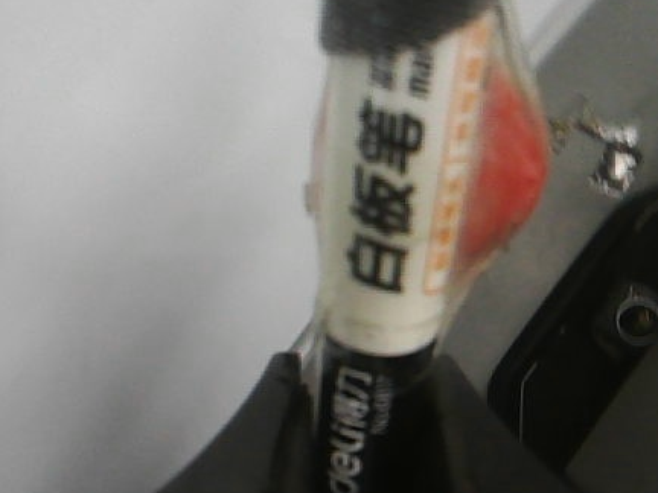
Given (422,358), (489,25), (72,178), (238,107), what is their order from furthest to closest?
(238,107)
(72,178)
(422,358)
(489,25)

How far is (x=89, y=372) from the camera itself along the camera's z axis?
0.27 meters

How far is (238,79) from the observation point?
0.829ft

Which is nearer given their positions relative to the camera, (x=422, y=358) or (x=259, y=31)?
(x=422, y=358)

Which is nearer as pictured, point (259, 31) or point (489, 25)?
point (489, 25)

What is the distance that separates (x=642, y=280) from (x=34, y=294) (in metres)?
0.81

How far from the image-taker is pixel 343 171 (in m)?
0.08

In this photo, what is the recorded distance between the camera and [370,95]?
76mm

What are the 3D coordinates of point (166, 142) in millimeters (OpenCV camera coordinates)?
(-53, -34, 246)

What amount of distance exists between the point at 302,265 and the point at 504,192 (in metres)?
0.23

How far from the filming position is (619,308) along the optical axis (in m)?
0.86

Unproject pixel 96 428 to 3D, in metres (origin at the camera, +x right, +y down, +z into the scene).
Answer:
(-0.088, 0.069, 0.290)

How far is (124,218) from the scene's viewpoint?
0.25 metres

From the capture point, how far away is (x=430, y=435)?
9.9 cm

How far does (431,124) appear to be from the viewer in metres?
0.08

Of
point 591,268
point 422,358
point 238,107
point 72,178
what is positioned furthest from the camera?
point 591,268

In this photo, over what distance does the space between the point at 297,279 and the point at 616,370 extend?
66.2 centimetres

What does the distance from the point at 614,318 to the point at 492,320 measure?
214 millimetres

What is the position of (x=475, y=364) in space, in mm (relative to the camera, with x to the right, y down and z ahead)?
(209, 168, 1056)

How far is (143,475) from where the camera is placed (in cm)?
32.4

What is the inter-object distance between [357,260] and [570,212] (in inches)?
39.71

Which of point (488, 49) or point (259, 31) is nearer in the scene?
point (488, 49)

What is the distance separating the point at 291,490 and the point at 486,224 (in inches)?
1.65
